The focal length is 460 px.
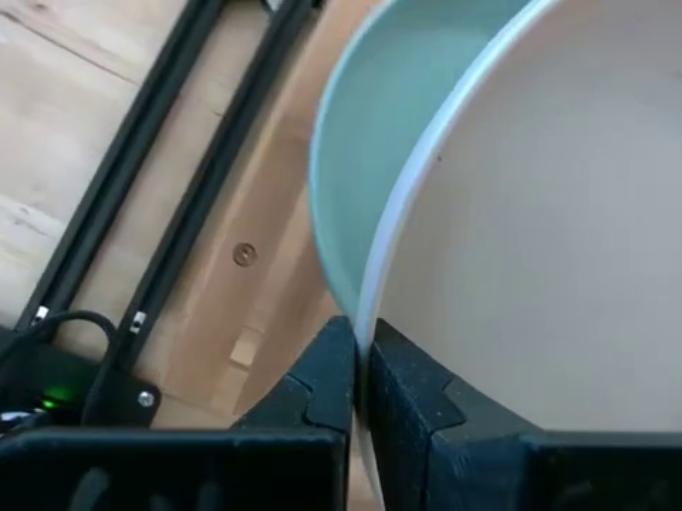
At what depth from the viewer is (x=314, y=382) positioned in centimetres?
7.1

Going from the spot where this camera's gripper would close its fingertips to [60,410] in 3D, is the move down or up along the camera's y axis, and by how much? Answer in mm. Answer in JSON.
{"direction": "down", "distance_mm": 76}

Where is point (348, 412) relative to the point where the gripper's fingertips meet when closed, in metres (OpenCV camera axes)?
(-0.004, 0.002, -0.046)

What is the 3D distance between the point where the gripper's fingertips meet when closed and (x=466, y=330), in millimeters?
31

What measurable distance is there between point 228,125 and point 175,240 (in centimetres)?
9.0

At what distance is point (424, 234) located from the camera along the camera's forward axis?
11.1 cm

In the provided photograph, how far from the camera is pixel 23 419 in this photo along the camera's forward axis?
0.259 meters

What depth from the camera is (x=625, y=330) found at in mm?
141

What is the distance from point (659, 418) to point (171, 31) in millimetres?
347

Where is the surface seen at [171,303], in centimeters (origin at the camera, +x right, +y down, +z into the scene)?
(-11.8, 3.3, 31.3)

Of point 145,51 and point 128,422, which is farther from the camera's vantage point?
point 145,51

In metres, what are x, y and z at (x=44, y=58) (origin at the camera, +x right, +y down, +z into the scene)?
(-0.199, -0.132, 0.298)

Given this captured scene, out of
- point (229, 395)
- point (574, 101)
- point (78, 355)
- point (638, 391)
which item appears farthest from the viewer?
point (78, 355)

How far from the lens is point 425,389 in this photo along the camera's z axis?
0.232ft

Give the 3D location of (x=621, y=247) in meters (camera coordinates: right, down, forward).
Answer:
(0.079, -0.002, 0.133)

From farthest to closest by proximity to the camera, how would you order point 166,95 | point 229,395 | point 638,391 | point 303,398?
1. point 166,95
2. point 229,395
3. point 638,391
4. point 303,398

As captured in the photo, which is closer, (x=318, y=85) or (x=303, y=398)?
(x=303, y=398)

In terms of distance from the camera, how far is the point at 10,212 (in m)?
0.288

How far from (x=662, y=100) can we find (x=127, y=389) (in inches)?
11.92

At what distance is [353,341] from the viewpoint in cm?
9.1

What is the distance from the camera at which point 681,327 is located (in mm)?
148

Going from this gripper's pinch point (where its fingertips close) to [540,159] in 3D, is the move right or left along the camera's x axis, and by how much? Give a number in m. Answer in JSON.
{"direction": "right", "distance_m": 0.045}

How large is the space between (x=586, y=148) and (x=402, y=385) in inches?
3.46

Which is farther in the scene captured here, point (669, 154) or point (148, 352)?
point (148, 352)

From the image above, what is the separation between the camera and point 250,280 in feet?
0.566

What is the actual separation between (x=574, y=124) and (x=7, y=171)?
12.84 inches

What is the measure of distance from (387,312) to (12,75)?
0.320 meters
